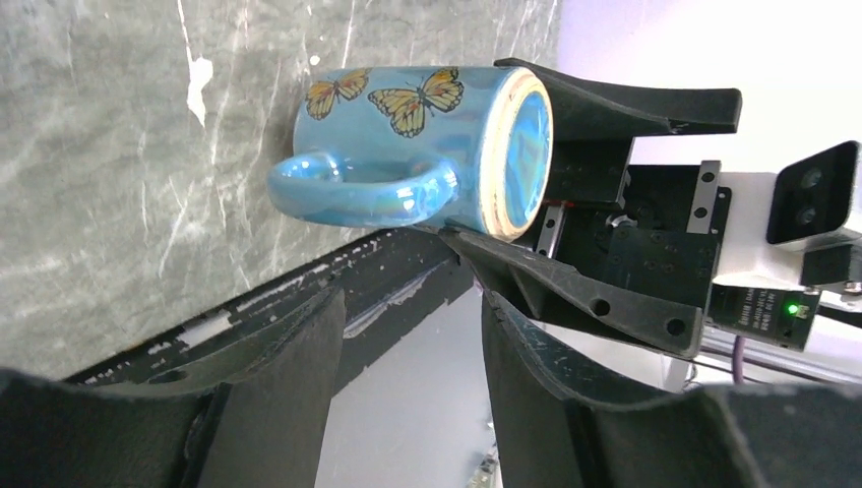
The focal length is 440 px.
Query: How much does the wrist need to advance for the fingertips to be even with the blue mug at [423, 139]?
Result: 75 millimeters.
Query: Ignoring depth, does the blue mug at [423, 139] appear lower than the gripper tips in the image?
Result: No.
